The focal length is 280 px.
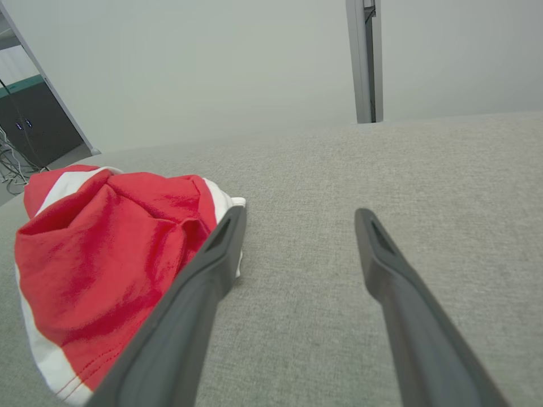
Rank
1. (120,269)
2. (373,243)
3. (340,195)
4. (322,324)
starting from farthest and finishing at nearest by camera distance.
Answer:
(340,195)
(120,269)
(322,324)
(373,243)

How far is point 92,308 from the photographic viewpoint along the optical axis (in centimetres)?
17.5

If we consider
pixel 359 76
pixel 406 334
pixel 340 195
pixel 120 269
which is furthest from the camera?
pixel 359 76

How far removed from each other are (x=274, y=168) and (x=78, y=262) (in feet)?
0.66

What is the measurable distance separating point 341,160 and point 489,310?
0.20 m

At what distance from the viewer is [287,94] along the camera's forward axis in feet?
2.29

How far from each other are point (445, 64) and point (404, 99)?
0.10 metres

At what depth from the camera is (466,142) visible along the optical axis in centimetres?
27.3

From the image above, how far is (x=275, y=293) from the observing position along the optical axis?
187 millimetres

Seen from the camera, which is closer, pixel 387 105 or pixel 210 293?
pixel 210 293

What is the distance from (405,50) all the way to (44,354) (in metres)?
0.70

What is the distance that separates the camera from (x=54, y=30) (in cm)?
80.4

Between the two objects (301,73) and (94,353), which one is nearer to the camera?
(94,353)

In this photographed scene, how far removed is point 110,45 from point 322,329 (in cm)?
91.7

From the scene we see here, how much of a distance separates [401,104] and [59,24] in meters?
0.93

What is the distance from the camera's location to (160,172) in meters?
0.41

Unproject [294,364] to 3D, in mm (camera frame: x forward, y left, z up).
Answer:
(150, -12, -87)

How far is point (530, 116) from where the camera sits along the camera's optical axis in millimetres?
296

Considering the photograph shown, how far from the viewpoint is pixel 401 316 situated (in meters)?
0.07

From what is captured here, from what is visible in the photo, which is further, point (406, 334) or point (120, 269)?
point (120, 269)

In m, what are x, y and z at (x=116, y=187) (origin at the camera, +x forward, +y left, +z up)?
(0.250, 0.131, 0.014)

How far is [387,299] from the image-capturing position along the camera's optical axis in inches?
2.89

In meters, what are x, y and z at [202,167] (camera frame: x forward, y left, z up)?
(0.385, 0.092, 0.050)
